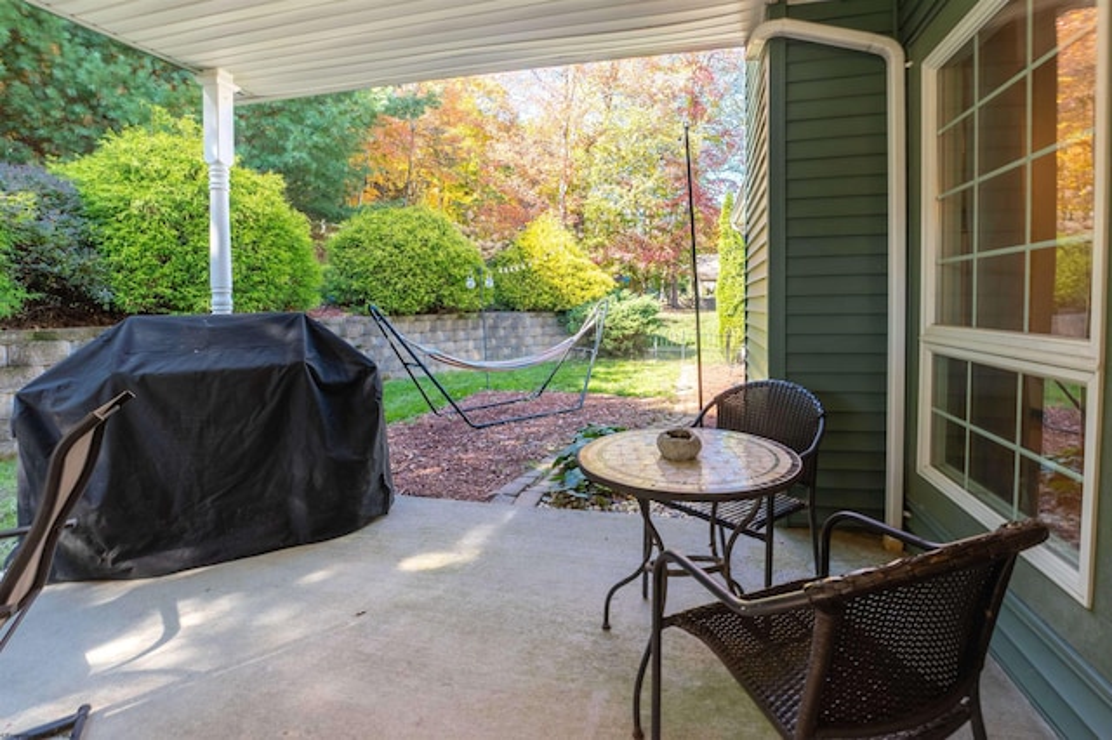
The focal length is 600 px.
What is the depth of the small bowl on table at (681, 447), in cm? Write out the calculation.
Endpoints: (656, 444), (701, 444)
Physical span ≈ 13.3 cm
Apparent span = 701 − 656 = 45 px
Depth = focal length × physical span ÷ apparent span = 600 × 13.3 ÷ 45 = 177.3 cm
